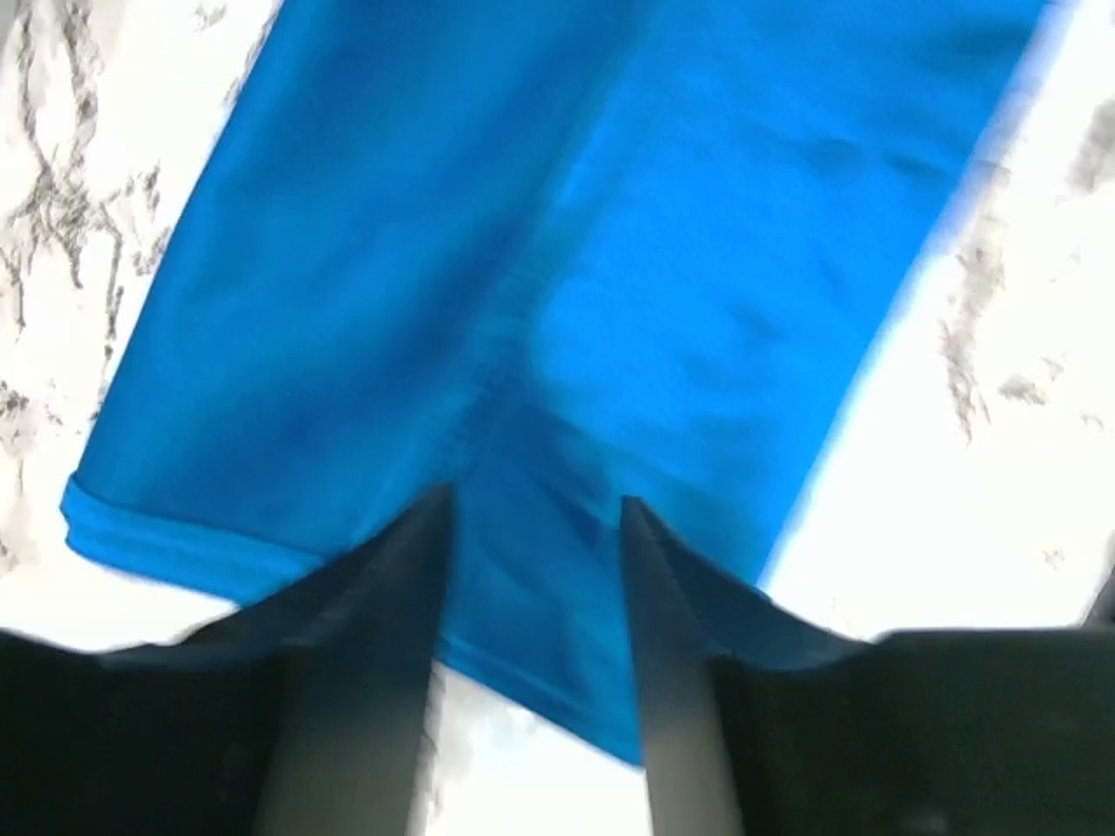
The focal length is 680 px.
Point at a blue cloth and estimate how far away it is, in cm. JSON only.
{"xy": [560, 256], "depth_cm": 15.7}
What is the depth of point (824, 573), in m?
0.189
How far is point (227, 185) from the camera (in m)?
0.149
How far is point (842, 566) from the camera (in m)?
0.189
